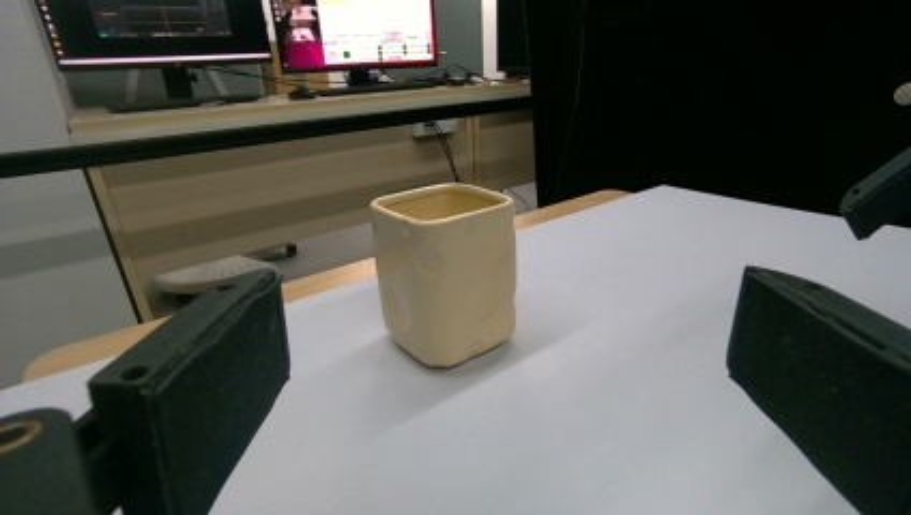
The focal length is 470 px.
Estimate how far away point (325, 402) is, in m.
0.294
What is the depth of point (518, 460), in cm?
24.2
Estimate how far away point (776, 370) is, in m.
0.080
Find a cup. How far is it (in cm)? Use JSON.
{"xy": [445, 269], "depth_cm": 28.4}
